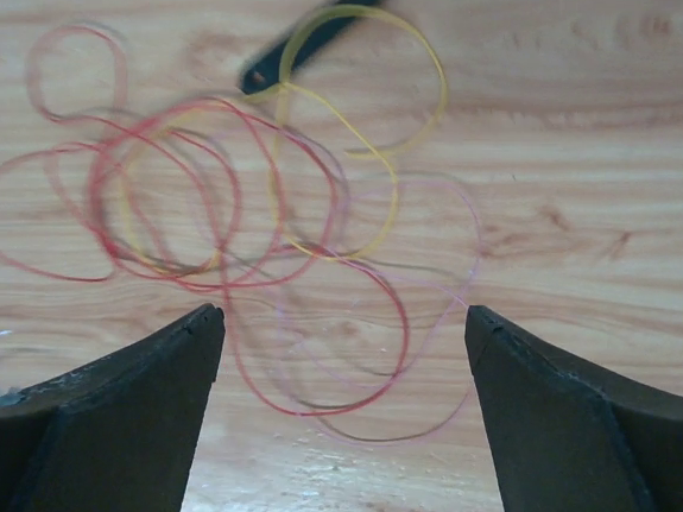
1. Camera-wise, the point at (438, 105) or the point at (152, 472), which is closer? Reply in plain English.
Comparing the point at (438, 105) and the point at (152, 472), the smaller distance from the camera belongs to the point at (152, 472).
2. From the camera, how far is the point at (465, 169)? Reply in plain English.
Along the camera's viewing axis, the point at (465, 169) is 28.1 cm out.
3. what is distance of the point at (582, 266) to the camera
Reply in plain English.
From the viewpoint of this photo, the point at (582, 266) is 26.7 cm away.
